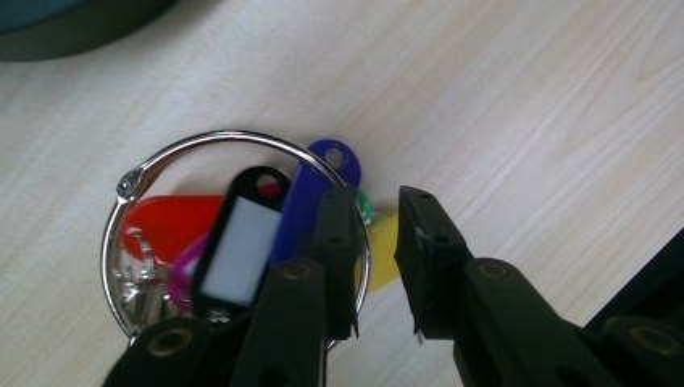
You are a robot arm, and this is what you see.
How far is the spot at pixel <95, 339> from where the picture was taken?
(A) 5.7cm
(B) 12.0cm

(B)

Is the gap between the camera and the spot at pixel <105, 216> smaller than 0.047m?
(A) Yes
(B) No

(B)

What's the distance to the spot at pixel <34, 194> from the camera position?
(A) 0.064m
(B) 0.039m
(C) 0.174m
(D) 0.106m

(D)

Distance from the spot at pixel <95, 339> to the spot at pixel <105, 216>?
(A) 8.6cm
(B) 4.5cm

(B)

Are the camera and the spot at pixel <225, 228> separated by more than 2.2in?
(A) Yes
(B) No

(A)

